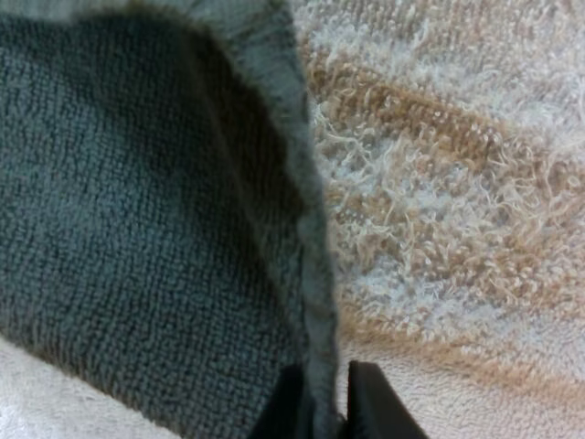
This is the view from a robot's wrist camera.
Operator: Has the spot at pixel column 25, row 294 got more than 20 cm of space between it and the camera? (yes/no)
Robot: No
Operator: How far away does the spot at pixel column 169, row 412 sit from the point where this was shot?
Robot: Roughly 15.8 cm
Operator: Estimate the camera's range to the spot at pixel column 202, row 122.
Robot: Roughly 14.7 cm
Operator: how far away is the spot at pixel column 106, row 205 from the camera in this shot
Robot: Roughly 15.1 cm
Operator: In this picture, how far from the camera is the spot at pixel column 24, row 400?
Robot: Roughly 17.3 cm
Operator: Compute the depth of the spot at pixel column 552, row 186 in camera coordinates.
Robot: Roughly 16.5 cm
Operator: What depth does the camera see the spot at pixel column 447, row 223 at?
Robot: Roughly 16.6 cm
